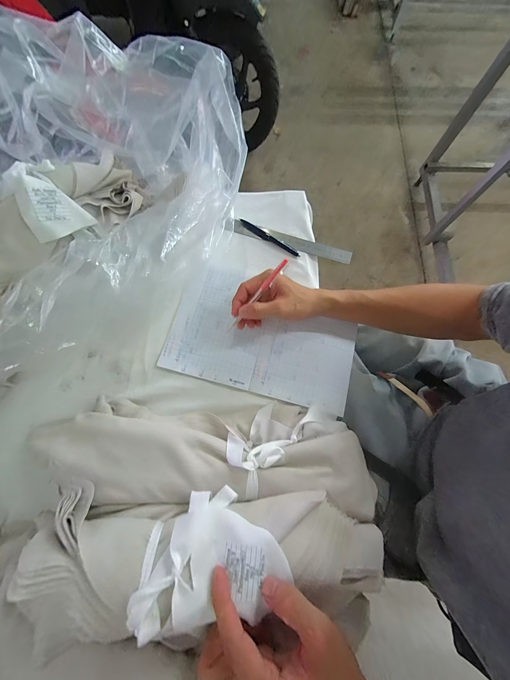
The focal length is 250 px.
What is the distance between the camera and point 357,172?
1.41 metres

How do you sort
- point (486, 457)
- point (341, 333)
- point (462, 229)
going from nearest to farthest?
point (486, 457) → point (341, 333) → point (462, 229)

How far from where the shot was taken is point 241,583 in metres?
0.22

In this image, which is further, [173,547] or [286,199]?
[286,199]

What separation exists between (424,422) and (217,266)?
442 millimetres

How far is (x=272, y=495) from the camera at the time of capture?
11.30 inches

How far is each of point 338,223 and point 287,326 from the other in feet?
3.92

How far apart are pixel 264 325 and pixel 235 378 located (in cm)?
10.0

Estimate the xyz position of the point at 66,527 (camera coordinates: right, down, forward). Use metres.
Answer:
(-0.193, 0.192, 0.252)

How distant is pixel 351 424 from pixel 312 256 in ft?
1.00

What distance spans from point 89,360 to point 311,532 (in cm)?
39.9

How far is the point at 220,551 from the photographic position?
225mm

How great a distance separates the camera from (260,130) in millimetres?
1355

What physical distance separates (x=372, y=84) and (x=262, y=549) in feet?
7.95

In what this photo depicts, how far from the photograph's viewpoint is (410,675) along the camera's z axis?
1.580ft

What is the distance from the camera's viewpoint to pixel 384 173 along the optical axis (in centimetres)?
140.9

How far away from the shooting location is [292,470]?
0.31m

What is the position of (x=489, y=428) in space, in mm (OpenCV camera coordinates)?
(304, 115, 320)

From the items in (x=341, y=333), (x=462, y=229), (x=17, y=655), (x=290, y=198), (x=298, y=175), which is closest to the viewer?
(x=17, y=655)

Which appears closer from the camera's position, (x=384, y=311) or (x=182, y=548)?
(x=182, y=548)

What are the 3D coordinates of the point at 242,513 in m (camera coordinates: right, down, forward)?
(-0.013, 0.187, 0.266)

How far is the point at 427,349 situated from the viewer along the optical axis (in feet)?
1.54

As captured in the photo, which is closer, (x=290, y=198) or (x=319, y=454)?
(x=319, y=454)
